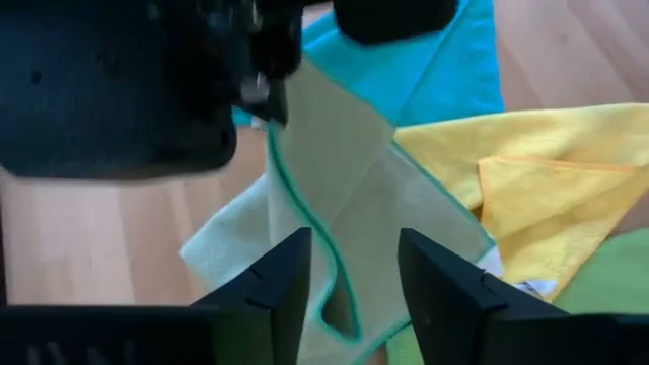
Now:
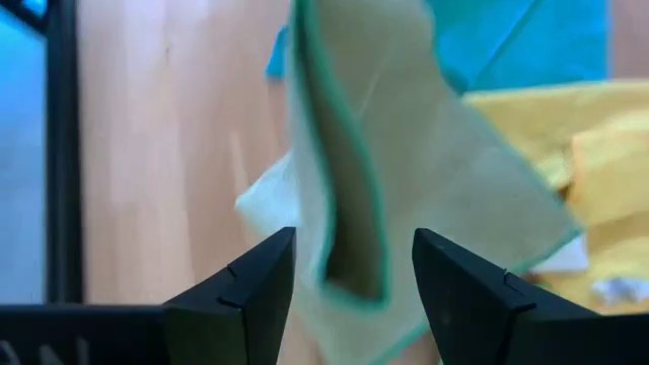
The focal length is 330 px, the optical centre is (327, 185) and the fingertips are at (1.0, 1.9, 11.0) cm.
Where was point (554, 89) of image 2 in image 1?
[460, 122]
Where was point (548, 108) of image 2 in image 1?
[457, 138]
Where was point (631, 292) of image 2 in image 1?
[536, 290]
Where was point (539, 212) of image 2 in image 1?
[462, 229]
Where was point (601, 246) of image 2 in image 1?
[511, 254]
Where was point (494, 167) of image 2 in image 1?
[422, 194]
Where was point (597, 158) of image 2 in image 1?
[500, 179]
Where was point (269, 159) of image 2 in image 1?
[213, 205]
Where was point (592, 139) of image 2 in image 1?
[494, 162]
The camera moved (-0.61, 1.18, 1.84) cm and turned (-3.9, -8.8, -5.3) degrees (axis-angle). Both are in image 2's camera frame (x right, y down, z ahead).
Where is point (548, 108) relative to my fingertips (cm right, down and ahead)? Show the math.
Match in image 1: (457, 138)
Lens distortion: small
Corrected for the turn = (457, 138) rotated by (3.9, 8.8, 5.3) degrees = (527, 126)
Parallax in x = 527 - 548 = -21 px
Pixels from centre = 527 - 327 = 200 px
Depth = (focal length × move right - pixels from centre × move ahead) / parallax = (330 × (-0.61) - 200 × 1.84) / (-21) = (-201.3 - 368) / (-21) = -569.3 / (-21) = 27.1 cm
Right of the camera ≈ 18.4 cm
Down from the camera ≈ -6.4 cm
From the fingertips = (right, down, depth) - fingertips = (18.4, -6.4, 27.1) - (1.0, 1.9, 11.0) = (17.4, -8.3, 16.1) cm
Between the fingers? no
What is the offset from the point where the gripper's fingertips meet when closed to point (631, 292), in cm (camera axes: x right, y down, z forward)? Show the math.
Match in image 1: (536, 290)
Lens distortion: small
Corrected for the turn = (536, 290) rotated by (3.9, 8.8, 5.3) degrees = (598, 299)
Parallax in x = 598 - 631 = -33 px
Pixels from centre = 598 - 327 = 271 px
Depth = (focal length × move right - pixels from centre × move ahead) / parallax = (330 × (-0.61) - 271 × 1.84) / (-33) = (-201.3 - 498.64) / (-33) = -699.94 / (-33) = 21.2 cm
Right of the camera ≈ 19.8 cm
Down from the camera ≈ 7.0 cm
From the fingertips = (right, down, depth) - fingertips = (19.8, 7.0, 21.2) - (1.0, 1.9, 11.0) = (18.8, 5.1, 10.2) cm
Between the fingers? no
